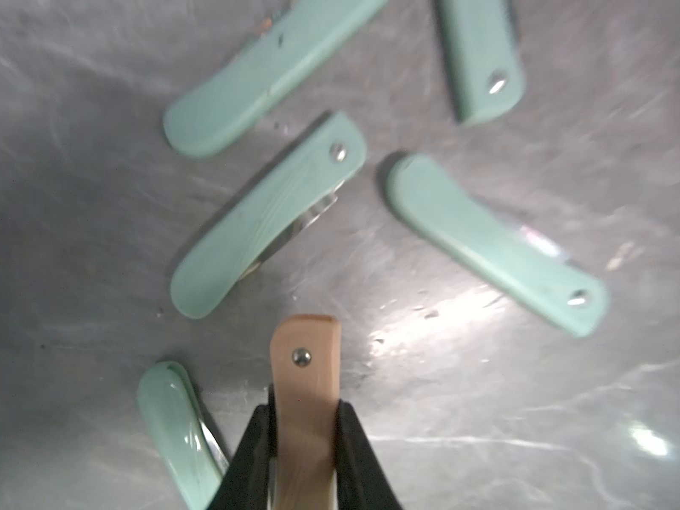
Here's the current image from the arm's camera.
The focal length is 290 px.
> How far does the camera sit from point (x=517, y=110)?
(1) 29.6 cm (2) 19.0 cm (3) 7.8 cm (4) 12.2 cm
(4) 12.2 cm
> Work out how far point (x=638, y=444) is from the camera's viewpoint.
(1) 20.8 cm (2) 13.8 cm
(2) 13.8 cm
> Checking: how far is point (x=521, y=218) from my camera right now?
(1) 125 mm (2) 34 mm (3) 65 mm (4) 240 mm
(1) 125 mm
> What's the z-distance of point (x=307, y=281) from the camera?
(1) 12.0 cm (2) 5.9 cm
(1) 12.0 cm
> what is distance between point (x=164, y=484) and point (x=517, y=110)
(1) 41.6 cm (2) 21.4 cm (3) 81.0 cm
(2) 21.4 cm
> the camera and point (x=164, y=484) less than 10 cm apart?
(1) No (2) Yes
(1) No
